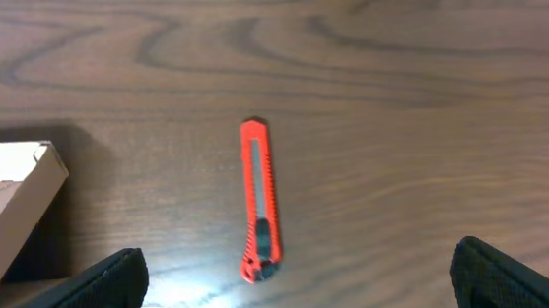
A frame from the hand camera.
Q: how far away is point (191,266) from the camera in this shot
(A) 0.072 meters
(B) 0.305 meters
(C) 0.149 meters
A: (B) 0.305 meters
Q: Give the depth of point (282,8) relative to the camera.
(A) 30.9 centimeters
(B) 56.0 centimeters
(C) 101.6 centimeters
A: (A) 30.9 centimeters
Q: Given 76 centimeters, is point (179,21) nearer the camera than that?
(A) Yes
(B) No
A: (A) Yes
